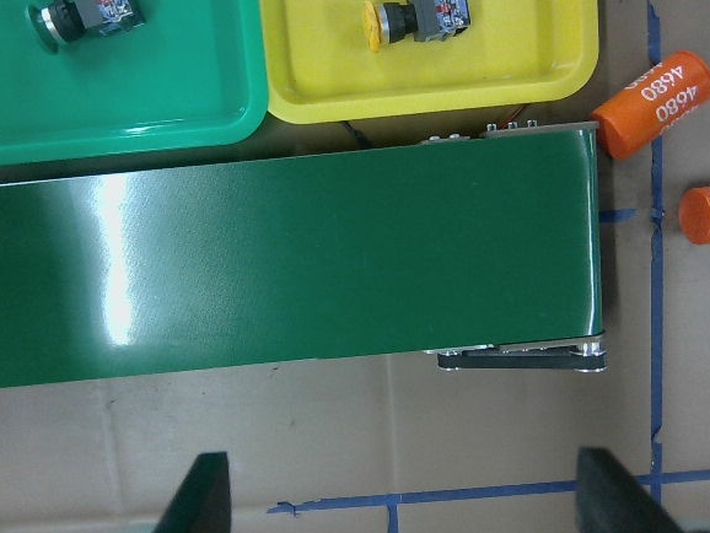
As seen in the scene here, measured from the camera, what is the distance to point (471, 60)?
1.484 feet

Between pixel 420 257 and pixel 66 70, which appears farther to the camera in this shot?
pixel 66 70

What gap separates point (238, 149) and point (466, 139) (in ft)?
0.609

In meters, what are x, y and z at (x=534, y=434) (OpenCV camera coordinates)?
(0.160, 0.149, 0.505)

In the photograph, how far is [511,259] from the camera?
16.02 inches

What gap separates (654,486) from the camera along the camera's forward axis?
514 mm

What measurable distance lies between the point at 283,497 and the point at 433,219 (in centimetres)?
29.3

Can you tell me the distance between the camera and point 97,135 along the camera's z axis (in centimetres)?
44.4

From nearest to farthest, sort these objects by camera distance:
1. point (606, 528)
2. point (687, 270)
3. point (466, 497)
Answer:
1. point (606, 528)
2. point (687, 270)
3. point (466, 497)

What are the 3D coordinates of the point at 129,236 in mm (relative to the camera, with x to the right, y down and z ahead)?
(-161, -22, 407)

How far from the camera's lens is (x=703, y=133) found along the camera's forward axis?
0.461 m

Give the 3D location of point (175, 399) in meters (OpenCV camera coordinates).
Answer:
(-0.158, 0.117, 0.502)

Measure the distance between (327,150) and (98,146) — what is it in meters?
0.177

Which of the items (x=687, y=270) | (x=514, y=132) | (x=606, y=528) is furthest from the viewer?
(x=687, y=270)

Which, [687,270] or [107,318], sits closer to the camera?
[107,318]

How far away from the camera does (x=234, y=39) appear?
1.472 ft

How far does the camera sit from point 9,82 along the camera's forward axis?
455 mm

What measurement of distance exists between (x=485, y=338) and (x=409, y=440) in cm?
14.4

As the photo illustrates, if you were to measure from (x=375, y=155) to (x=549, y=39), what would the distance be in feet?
0.602

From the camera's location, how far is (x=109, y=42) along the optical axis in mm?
450

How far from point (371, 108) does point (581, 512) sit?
0.346 metres

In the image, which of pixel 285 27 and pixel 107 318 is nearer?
pixel 107 318

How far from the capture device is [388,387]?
49.9cm
